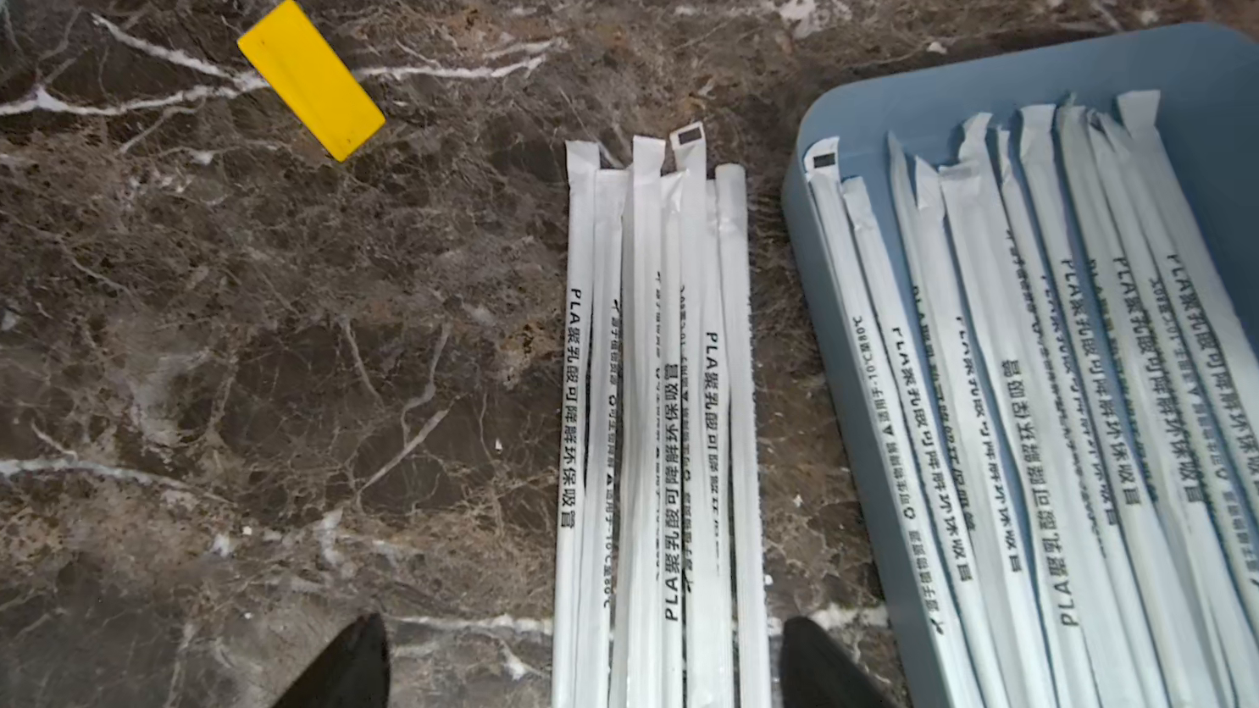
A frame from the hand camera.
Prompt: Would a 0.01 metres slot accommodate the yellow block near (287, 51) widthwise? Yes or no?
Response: No

